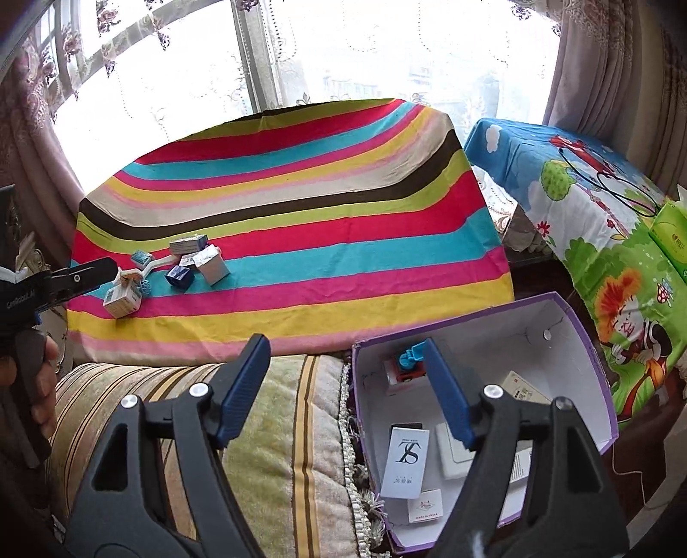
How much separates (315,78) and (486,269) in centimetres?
62.9

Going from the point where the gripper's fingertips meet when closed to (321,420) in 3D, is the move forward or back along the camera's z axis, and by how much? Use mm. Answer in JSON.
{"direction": "forward", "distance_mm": 65}

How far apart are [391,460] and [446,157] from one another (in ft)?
1.489

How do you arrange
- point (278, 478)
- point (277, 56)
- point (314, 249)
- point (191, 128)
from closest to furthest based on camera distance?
point (278, 478) → point (314, 249) → point (277, 56) → point (191, 128)

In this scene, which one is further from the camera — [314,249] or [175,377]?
[314,249]

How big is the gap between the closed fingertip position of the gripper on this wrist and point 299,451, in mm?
108

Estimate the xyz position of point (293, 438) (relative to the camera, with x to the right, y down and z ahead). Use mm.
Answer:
(-41, 129, 166)

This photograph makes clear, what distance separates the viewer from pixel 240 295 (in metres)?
0.353

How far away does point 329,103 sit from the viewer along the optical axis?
616 millimetres

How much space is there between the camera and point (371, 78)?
579mm

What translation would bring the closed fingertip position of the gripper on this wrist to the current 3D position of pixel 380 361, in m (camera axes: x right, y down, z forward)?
(0.039, 0.078, 0.177)

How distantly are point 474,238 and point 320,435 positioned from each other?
1.090ft

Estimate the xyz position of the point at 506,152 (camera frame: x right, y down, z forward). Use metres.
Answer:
(0.358, -0.260, 0.478)

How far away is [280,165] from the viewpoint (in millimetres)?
618

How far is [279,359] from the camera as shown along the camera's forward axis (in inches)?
10.48

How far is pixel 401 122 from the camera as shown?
53.3cm

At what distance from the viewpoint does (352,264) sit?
0.373m

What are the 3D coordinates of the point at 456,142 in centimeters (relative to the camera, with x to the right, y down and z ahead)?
(18.5, -21.2, 38.8)

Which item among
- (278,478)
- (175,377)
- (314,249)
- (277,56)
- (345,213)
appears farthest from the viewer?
(277,56)

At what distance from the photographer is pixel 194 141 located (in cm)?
60.3

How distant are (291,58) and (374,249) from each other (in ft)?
1.878

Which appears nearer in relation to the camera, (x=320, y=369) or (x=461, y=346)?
(x=320, y=369)

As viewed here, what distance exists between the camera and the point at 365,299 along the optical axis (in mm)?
331

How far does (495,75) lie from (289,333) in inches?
33.11

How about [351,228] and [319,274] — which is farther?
[351,228]

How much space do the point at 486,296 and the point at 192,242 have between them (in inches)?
18.40

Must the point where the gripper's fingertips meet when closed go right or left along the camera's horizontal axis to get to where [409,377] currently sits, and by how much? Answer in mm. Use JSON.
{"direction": "right", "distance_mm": 69}
